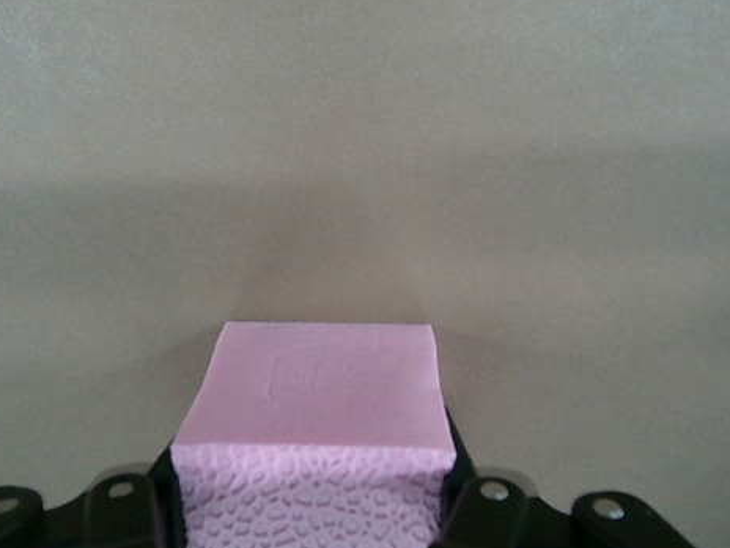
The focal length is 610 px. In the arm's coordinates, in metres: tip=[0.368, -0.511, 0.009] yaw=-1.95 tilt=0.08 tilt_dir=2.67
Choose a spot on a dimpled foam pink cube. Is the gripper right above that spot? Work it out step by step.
Dimpled foam pink cube: pixel (312, 451)
Spot straight below the gripper: (322, 456)
Gap right in the picture ≈ 0.002 m
Gap up in the picture ≈ 0.025 m
Picture right, in the arm's axes = (cos(yaw), sin(yaw)) = (cos(-1.95), sin(-1.95)) = (-0.370, -0.929)
Picture up, in the arm's axes = (-sin(yaw), cos(yaw)) = (0.929, -0.370)
Move = gap right × picture right + gap up × picture up = 0.002 × (-0.370, -0.929) + 0.025 × (0.929, -0.370) = (0.022, -0.011) m
Target = tip + move = (0.368, -0.511) + (0.022, -0.011) = (0.390, -0.522) m
Distance to move = √(0.022² + (-0.011)²) = 0.025 m
Lined up (within 0.02 m)? 0.025 ≥ 0.02, so no
